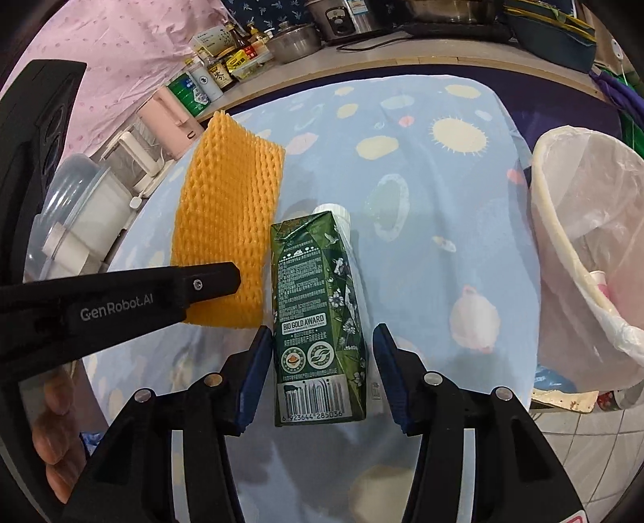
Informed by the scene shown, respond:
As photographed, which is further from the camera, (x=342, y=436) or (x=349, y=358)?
(x=342, y=436)

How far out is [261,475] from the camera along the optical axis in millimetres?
121

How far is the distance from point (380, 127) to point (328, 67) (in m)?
0.305

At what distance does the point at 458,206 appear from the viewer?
0.169 metres

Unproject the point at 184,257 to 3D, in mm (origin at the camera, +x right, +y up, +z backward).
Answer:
(-74, 7, -118)

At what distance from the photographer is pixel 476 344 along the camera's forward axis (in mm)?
123

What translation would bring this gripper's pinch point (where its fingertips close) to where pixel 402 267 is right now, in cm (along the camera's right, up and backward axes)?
(5.2, 3.9, -3.4)

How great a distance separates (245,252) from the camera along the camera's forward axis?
0.148 m

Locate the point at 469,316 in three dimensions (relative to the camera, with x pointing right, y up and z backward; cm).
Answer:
(8.9, -2.8, -13.2)

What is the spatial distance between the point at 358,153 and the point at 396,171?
53 millimetres

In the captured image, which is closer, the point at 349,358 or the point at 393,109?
the point at 349,358

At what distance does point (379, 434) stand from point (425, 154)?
0.231 m

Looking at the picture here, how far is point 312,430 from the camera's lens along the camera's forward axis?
13.0cm

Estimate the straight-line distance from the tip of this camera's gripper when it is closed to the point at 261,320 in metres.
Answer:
0.051

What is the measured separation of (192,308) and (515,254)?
0.671 feet

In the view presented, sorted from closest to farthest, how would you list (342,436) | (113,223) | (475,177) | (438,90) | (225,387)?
(225,387) → (342,436) → (475,177) → (438,90) → (113,223)

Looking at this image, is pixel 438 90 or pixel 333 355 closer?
pixel 333 355

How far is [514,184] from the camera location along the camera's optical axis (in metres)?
0.160

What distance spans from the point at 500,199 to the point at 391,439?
7.48 inches

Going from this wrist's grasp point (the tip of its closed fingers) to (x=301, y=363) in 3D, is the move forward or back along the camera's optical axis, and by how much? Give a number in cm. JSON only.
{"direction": "back", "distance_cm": 2.8}

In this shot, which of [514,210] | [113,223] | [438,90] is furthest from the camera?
[113,223]

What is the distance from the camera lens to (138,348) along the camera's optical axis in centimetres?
22.6

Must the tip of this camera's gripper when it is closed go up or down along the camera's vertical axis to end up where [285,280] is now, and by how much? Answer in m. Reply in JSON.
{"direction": "up", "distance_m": 0.031}

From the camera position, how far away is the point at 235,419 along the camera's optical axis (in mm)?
61

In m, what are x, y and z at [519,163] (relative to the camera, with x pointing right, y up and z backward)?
(0.189, 0.104, -0.168)

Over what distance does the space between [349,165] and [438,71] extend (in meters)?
0.307

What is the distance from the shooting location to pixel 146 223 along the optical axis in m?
0.392
